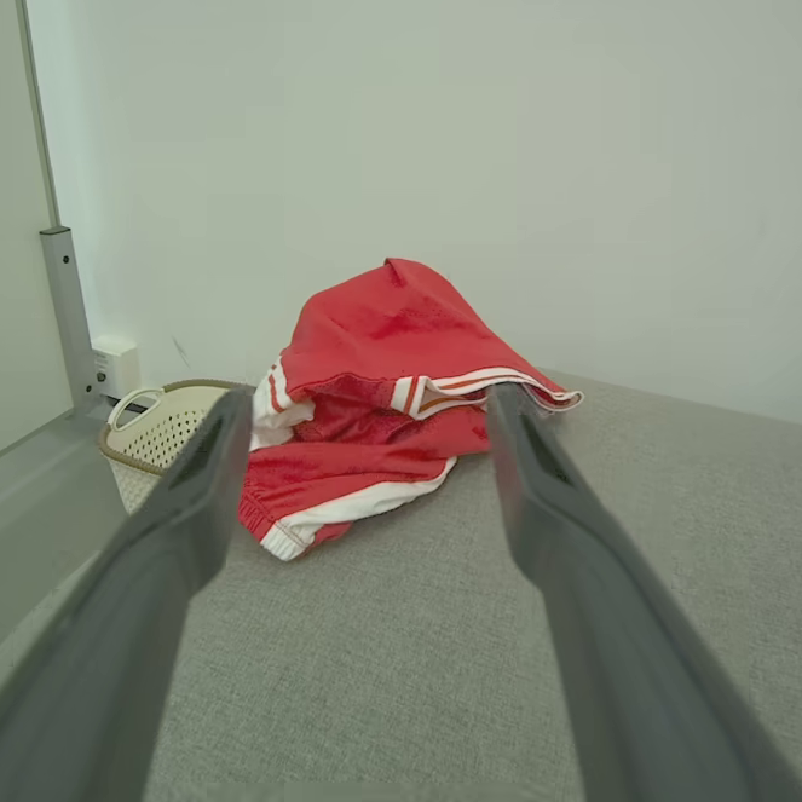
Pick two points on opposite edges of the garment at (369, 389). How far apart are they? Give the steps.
Real size ≈ 13.9 cm
Endpoints: (313, 297), (430, 490)
Size in pixels = √((430 − 313)² + (490 − 297)²) = 226 px
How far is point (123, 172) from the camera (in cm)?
85.6
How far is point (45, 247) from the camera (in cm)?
84.6
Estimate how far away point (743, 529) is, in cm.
30.6
